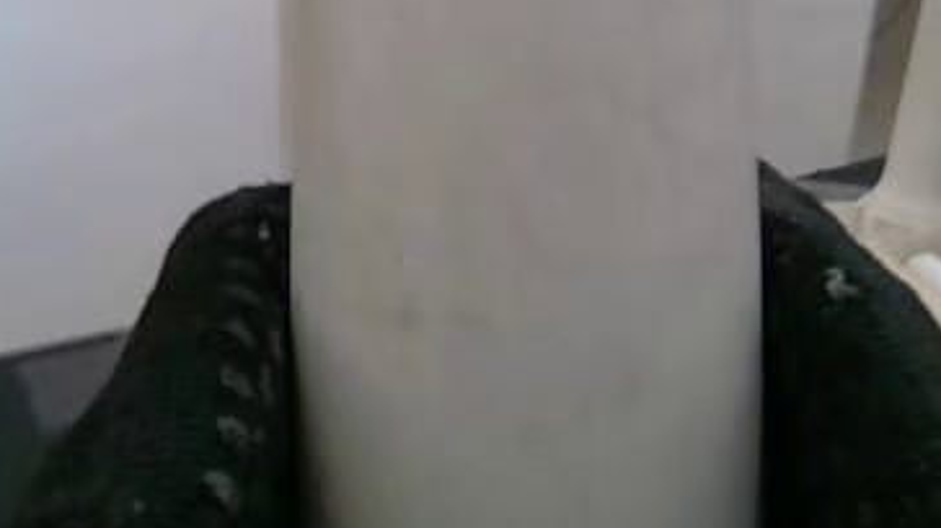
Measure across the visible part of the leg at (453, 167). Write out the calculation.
True size ≈ 3.1 cm
Edge pixels: (292, 171), (752, 160)
Size in pixels = √((752 − 292)² + (171 − 160)²) = 460 px
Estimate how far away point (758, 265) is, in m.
0.071
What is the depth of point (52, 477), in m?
0.061
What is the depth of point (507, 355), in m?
0.063
